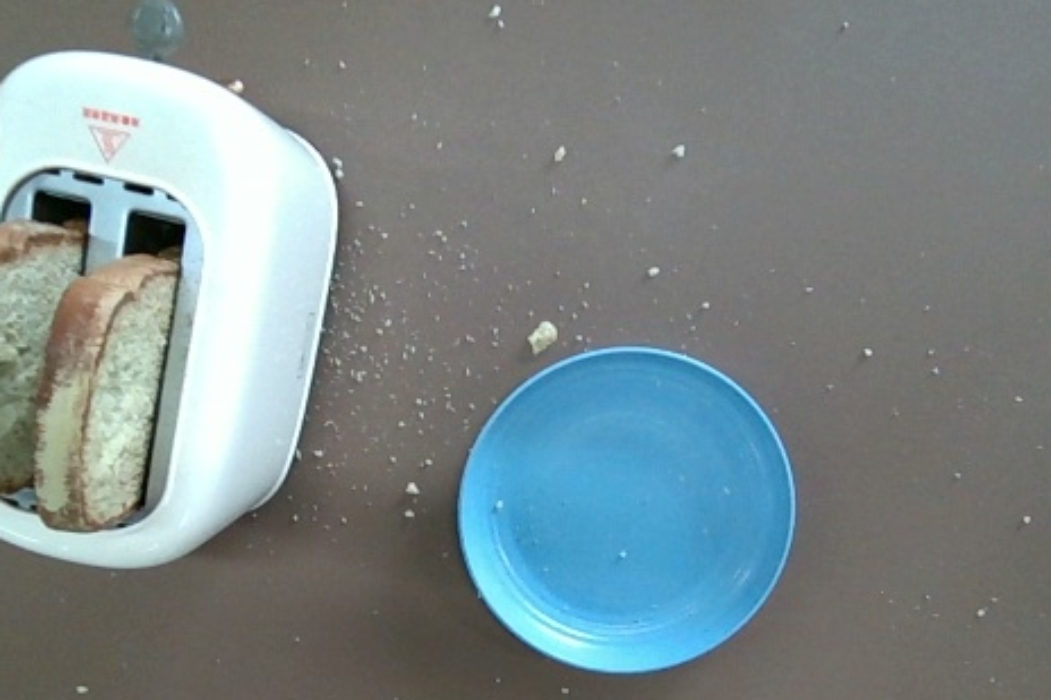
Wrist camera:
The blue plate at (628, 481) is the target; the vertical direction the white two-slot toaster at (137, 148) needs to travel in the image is down.
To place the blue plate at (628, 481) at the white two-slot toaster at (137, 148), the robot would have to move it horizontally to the left in the image.
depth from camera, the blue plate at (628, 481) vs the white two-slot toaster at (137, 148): farther
